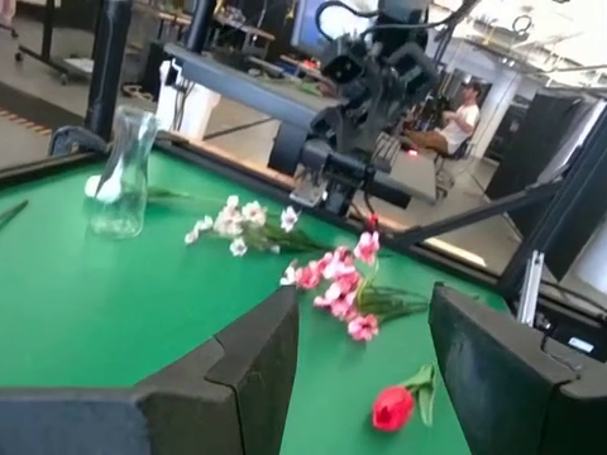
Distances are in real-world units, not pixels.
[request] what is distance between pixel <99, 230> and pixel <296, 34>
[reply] 68.8cm
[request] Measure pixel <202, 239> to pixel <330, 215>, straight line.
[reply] 27.9cm
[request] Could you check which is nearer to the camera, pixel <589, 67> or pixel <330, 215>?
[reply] pixel <330, 215>
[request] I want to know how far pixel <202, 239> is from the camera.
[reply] 55.2cm
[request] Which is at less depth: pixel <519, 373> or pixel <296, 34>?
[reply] pixel <519, 373>
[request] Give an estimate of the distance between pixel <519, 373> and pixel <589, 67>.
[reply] 559.5cm
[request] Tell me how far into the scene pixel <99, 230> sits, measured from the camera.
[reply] 48.5cm
